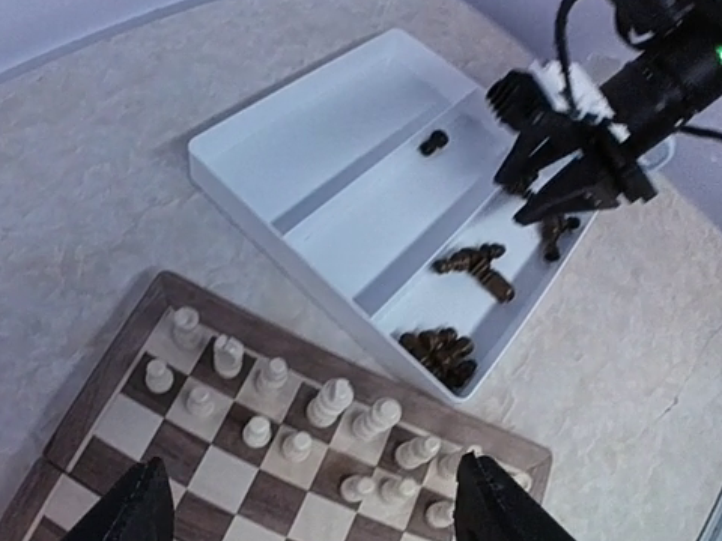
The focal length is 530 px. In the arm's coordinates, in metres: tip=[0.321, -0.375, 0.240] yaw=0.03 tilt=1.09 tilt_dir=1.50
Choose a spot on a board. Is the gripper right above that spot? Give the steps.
Board: pixel (262, 517)
Spot straight below the gripper: (241, 532)
Gap right in the picture ≈ 0.011 m
Gap up in the picture ≈ 0.009 m
Picture right, in the arm's axes = (cos(yaw), sin(yaw)) = (cos(0.03), sin(0.03)) = (1.000, 0.030)
Picture up, in the arm's axes = (-sin(yaw), cos(yaw)) = (-0.030, 1.000)
Move = gap right * picture right + gap up * picture up = 0.011 * (1.000, 0.030) + 0.009 * (-0.030, 1.000) = (0.011, 0.009) m
New position = tip + move = (0.321, -0.375) + (0.011, 0.009) = (0.332, -0.366) m
Distance to move = sqrt(0.011^2 + 0.009^2) = 0.014 m
Lined up (within 0.02 m)? 0.014 < 0.02, so yes
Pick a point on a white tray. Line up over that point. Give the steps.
White tray: pixel (319, 170)
Spot straight below the gripper: (241, 532)
Gap right in the picture ≈ 0.053 m
Gap up in the picture ≈ 0.275 m
Picture right, in the arm's axes = (cos(yaw), sin(yaw)) = (cos(0.03), sin(0.03)) = (1.000, 0.030)
Picture up, in the arm's axes = (-sin(yaw), cos(yaw)) = (-0.030, 1.000)
Move = gap right * picture right + gap up * picture up = 0.053 * (1.000, 0.030) + 0.275 * (-0.030, 1.000) = (0.045, 0.277) m
New position = tip + move = (0.321, -0.375) + (0.045, 0.277) = (0.366, -0.098) m
Distance to move = sqrt(0.045^2 + 0.277^2) = 0.281 m
Lined up to begin with (within 0.02 m)? 0.281 >= 0.02, so no
